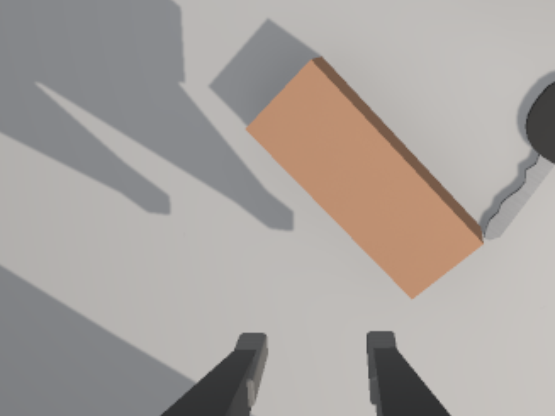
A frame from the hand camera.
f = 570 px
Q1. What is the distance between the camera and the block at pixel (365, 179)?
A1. 0.173 m

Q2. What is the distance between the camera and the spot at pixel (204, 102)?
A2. 0.197 m

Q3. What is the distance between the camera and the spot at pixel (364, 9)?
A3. 0.173 m

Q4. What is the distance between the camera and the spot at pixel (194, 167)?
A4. 0.206 m

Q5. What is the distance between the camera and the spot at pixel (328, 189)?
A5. 0.177 m

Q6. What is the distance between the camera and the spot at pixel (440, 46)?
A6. 0.170 m

